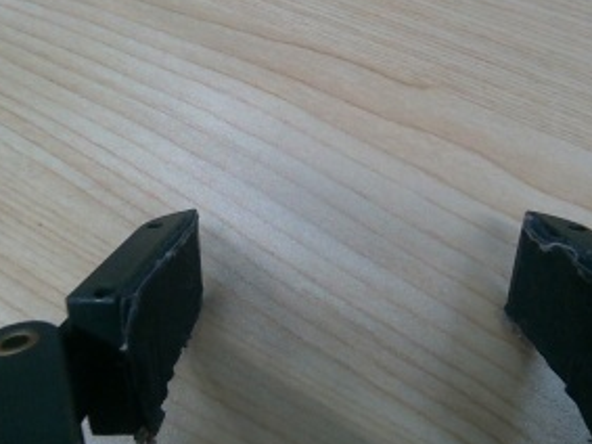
Estimate the distance from the camera to the point at 76,183. Give it in metres. Reply in plain English.
=> The depth is 0.124 metres.
What's the spatial distance between the point at 116,371 and the point at 76,183 in metres? Reply in plain English.
=> About 0.078 metres, straight-line.
Depth to the point at 398,422, please. Give it in metres. Reply in plain English.
=> The camera is 0.093 metres from the point at 398,422.
How far away does the point at 584,359 sit from the point where this was shot in metres? Reply in plain English.
=> 0.067 metres.
